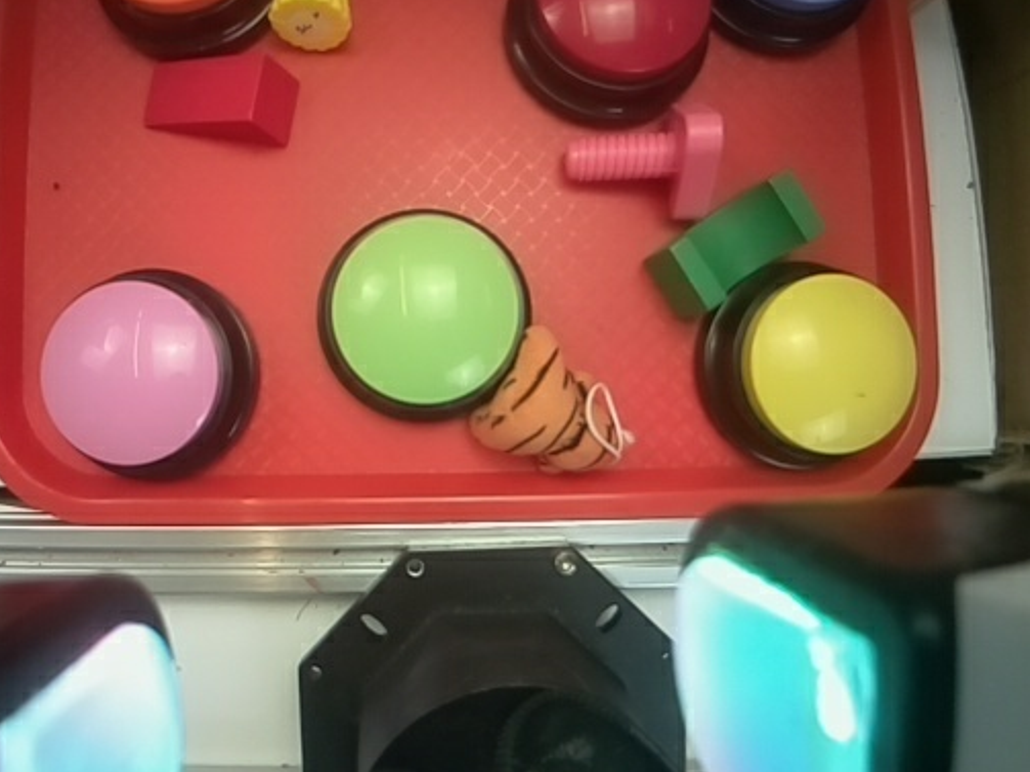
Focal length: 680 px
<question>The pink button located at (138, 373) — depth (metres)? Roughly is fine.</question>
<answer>0.26 metres</answer>
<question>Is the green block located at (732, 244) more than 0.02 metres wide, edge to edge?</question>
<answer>Yes</answer>
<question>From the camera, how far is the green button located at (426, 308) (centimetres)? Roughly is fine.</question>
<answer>26 centimetres</answer>
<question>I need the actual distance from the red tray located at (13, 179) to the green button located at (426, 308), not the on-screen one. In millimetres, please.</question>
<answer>197 millimetres</answer>
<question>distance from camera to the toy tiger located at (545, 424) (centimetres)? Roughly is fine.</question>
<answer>26 centimetres</answer>
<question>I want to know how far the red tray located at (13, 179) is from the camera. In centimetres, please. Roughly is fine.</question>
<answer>29 centimetres</answer>
